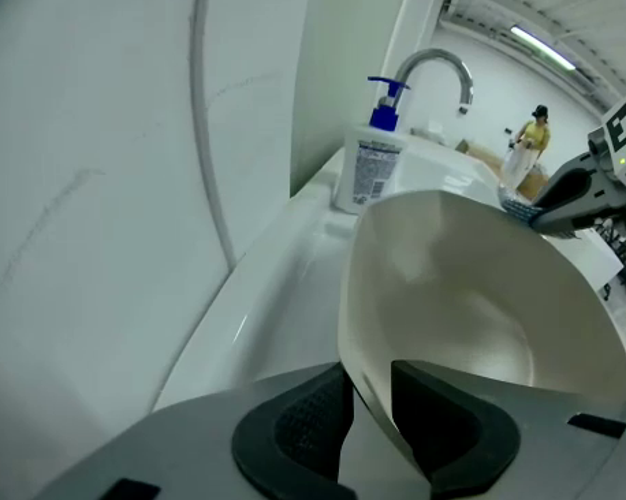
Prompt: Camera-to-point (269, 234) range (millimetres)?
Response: 180

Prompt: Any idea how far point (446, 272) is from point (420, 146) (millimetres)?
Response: 687

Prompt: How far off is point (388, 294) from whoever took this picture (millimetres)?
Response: 178

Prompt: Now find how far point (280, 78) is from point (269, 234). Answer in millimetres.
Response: 119

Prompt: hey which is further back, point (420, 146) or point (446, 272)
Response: point (420, 146)

